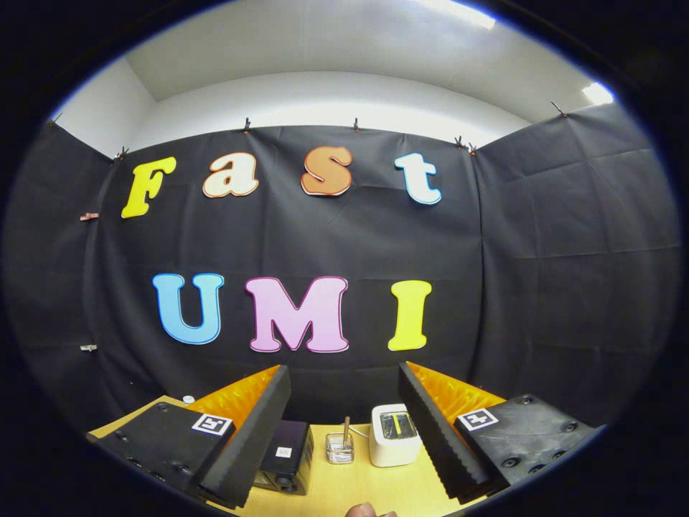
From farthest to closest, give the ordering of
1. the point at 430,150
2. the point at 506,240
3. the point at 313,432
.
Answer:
the point at 430,150 > the point at 506,240 > the point at 313,432

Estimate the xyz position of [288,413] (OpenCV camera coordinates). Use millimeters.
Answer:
(-238, 738, 759)

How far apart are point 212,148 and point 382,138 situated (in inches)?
32.80

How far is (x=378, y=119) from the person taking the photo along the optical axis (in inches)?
44.20

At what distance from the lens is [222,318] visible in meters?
0.798

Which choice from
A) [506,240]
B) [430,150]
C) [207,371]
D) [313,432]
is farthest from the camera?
[430,150]

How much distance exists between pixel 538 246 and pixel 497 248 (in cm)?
21.3

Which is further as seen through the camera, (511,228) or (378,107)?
(378,107)

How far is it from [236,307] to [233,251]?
247 mm

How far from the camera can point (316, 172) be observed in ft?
3.073

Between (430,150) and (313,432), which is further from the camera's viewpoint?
(430,150)

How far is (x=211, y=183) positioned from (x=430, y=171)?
101.7cm

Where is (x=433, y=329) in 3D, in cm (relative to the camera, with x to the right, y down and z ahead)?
(37.0, 33.5, 89.1)

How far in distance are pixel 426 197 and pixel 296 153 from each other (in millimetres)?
625

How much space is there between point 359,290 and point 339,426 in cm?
60.2

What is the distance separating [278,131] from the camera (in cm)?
92.3

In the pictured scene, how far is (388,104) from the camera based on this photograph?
118.8cm

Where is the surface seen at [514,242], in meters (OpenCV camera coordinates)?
(0.765, -0.093, 0.856)

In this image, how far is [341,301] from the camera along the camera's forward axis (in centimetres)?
86.2

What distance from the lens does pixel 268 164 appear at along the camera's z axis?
0.894 meters

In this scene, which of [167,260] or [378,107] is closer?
[167,260]

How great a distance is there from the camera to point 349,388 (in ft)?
2.641

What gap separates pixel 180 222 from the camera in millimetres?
811
